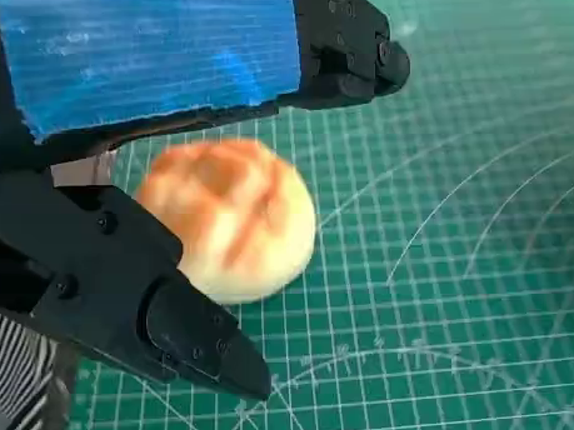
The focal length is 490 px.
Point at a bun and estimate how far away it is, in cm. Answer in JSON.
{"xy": [229, 216], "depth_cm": 19.5}
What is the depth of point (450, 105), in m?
0.291
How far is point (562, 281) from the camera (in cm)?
22.7
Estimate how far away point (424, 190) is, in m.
0.258
